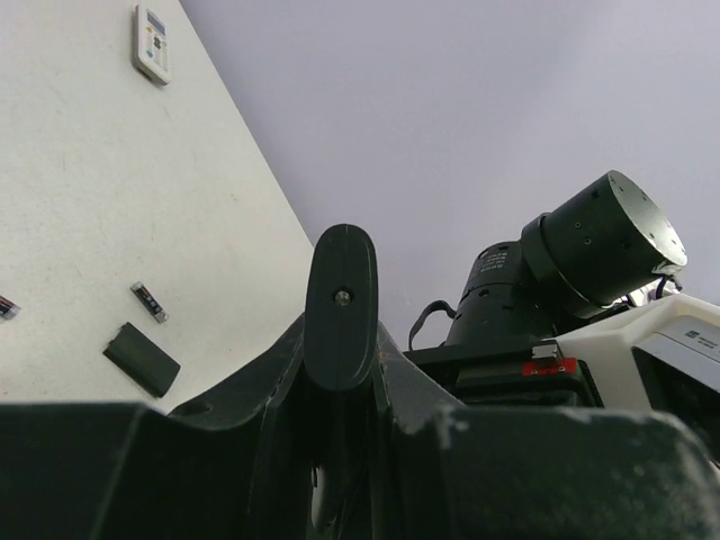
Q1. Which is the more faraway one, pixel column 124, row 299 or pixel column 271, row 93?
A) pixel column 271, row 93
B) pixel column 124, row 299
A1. A

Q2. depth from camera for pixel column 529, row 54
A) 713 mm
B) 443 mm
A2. A

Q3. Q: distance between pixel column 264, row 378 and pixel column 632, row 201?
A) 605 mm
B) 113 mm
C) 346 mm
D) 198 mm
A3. D

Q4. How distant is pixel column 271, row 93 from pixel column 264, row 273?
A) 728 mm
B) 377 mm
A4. B

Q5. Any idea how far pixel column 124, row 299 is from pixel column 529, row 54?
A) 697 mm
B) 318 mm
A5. A

